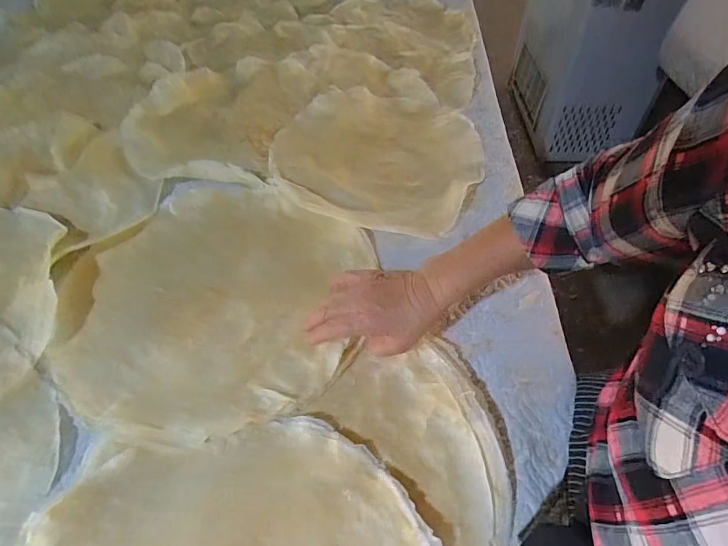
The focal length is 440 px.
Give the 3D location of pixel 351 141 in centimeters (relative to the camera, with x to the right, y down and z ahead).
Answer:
(-1.8, -21.8, 72.8)

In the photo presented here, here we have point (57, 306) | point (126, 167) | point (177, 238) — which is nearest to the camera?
point (57, 306)

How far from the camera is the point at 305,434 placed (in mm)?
421

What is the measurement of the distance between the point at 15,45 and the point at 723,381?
3.639ft

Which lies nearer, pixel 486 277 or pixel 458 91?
pixel 486 277

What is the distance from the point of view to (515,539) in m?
0.378

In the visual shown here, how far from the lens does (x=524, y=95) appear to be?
6.085 ft

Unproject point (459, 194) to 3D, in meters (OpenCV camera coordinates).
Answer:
(0.144, -0.117, 0.637)

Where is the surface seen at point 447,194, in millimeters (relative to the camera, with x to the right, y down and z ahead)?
(129, -119, 650)

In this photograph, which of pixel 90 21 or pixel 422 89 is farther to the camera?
pixel 90 21

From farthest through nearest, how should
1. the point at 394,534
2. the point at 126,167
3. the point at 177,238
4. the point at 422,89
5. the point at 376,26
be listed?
the point at 376,26, the point at 422,89, the point at 126,167, the point at 177,238, the point at 394,534

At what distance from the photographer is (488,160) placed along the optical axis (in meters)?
0.704

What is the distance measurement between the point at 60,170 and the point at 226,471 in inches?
20.68

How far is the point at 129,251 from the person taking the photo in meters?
0.581

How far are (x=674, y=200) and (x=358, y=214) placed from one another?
44.8cm

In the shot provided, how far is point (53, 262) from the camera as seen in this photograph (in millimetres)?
536

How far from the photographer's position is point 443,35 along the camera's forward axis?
93.1 cm

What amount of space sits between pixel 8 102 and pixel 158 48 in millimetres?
255

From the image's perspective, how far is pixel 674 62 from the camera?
1.147 meters

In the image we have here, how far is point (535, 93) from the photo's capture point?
1788 mm

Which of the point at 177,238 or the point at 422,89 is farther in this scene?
the point at 422,89

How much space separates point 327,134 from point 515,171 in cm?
31.8

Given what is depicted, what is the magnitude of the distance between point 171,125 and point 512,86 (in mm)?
1915
